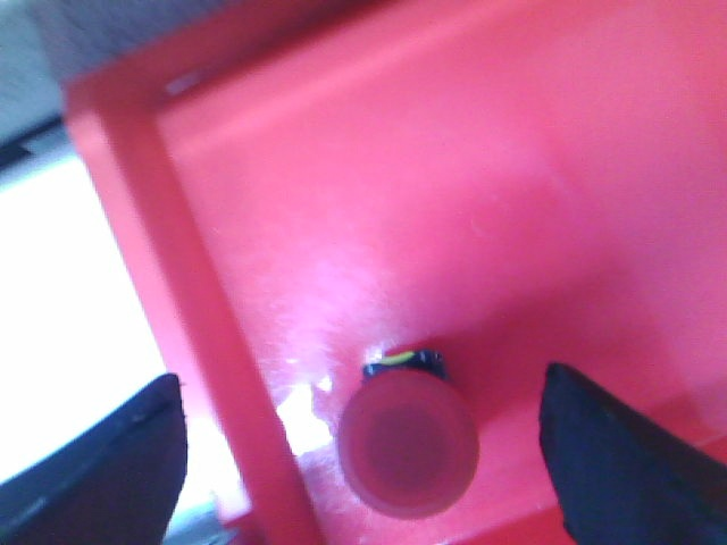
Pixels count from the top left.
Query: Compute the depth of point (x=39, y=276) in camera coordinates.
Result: ~10 in
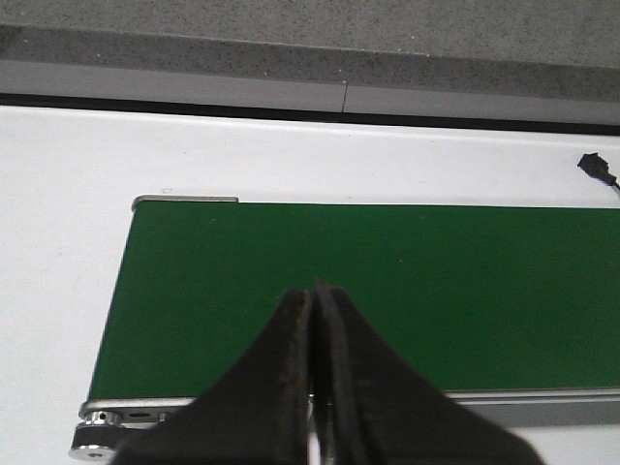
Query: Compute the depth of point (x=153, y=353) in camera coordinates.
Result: ~11 in
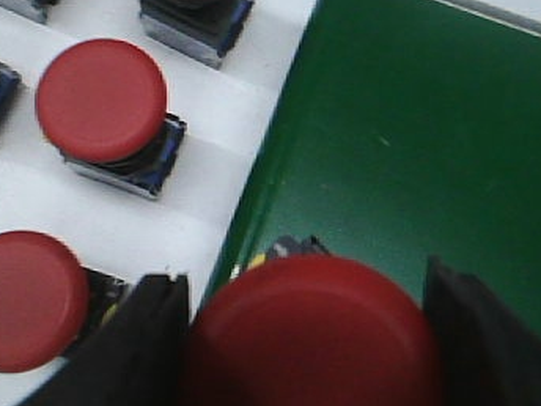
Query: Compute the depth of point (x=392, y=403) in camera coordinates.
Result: ~4 in
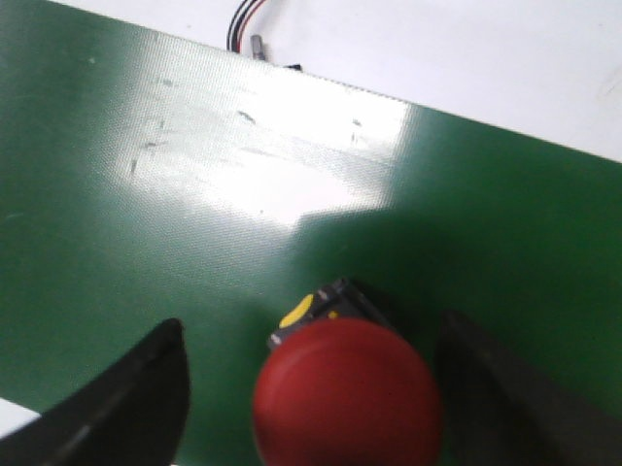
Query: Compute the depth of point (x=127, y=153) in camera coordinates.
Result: ~7 in
